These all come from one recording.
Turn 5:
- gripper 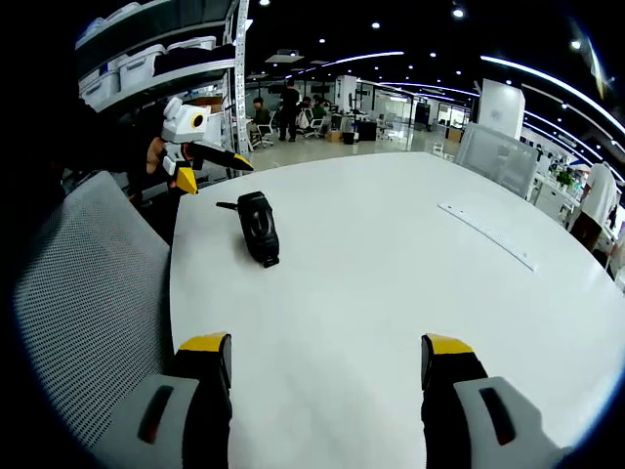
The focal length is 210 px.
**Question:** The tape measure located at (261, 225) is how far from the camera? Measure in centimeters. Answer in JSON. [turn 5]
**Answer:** {"answer_cm": 28.7}

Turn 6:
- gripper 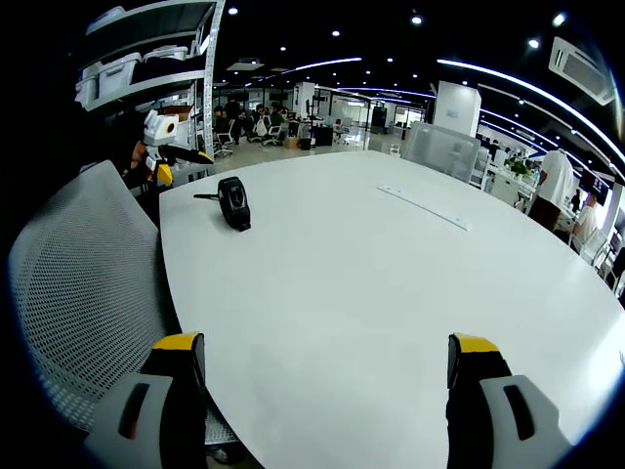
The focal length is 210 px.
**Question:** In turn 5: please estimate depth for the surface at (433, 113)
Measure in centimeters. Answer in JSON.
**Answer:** {"answer_cm": 463.4}

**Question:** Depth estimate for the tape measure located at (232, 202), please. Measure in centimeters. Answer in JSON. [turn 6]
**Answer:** {"answer_cm": 36.5}

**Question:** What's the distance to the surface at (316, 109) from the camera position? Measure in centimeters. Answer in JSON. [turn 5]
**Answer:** {"answer_cm": 442.5}

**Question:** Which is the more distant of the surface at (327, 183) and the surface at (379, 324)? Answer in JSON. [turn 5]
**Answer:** {"answer": "surface at (327, 183)"}

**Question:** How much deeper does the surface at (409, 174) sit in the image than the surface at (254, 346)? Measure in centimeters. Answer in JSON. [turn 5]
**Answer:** {"answer_cm": 45.0}

